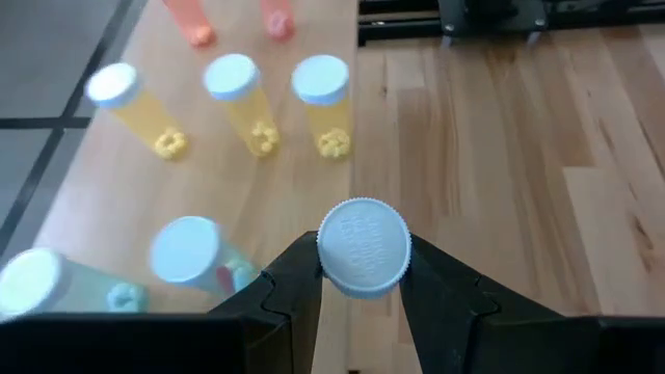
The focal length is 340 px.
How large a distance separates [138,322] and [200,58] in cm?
26.4

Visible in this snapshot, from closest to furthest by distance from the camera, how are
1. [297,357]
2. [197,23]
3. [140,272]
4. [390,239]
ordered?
[297,357]
[390,239]
[140,272]
[197,23]

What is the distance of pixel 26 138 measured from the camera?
160.7cm

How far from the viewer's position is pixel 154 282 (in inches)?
7.16

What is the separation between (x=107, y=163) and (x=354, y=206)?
0.202 m

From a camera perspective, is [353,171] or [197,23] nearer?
[353,171]

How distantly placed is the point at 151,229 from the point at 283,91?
121 millimetres

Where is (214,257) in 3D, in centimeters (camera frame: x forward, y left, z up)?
(12.2, 4.4, -2.4)

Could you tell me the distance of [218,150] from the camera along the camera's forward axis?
217 millimetres

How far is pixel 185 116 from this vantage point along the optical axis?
23.2 centimetres

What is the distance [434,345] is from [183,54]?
0.889ft

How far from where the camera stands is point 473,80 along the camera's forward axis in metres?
0.396

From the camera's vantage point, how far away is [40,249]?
13.0cm

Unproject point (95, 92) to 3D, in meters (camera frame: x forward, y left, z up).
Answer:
(0.169, 0.121, 0.049)

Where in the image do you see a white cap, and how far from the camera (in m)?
(362, 247), 0.090 m

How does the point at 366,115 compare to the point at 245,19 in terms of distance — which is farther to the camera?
the point at 366,115

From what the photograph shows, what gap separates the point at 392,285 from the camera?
87mm

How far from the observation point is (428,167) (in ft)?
1.159
